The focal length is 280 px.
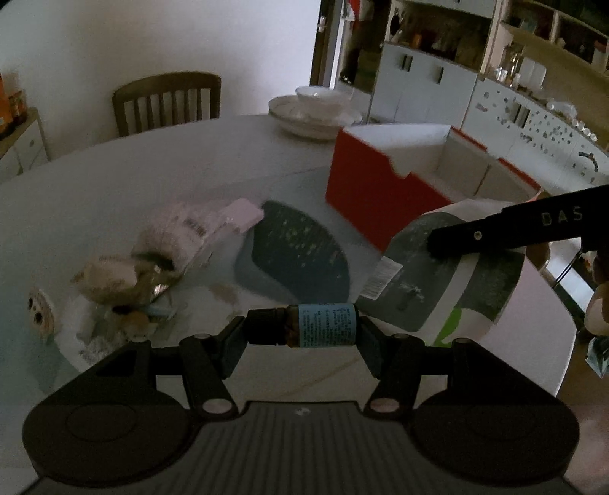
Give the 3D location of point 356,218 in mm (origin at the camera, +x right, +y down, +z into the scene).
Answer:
(70, -46, 362)

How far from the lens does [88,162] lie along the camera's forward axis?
1.418 feet

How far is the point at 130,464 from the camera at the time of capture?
3.5 centimetres

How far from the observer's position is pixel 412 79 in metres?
1.941

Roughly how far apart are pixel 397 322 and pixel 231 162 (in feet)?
1.310

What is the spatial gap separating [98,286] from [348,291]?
241 millimetres

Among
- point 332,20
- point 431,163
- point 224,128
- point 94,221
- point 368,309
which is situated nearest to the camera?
point 368,309

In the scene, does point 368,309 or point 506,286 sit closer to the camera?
point 506,286

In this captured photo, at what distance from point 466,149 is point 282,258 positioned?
400mm

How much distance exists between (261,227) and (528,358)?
1.223 feet

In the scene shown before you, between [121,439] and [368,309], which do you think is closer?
[121,439]

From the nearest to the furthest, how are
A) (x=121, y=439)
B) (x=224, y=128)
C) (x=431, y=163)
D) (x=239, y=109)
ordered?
(x=121, y=439), (x=431, y=163), (x=224, y=128), (x=239, y=109)

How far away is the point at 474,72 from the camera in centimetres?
144.3

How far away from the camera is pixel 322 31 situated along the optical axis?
240.4 centimetres

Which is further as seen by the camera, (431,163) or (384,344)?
(431,163)

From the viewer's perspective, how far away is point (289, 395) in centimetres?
21.1

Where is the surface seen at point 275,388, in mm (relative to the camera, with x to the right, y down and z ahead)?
(-21, 109, 214)

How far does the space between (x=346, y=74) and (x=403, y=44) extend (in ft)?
2.680

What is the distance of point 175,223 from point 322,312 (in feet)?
0.687

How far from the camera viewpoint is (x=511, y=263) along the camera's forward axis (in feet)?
0.388

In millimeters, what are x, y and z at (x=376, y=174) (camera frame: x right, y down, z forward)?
(84, -90, 306)

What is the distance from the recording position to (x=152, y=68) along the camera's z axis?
870 millimetres

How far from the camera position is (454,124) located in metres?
1.780
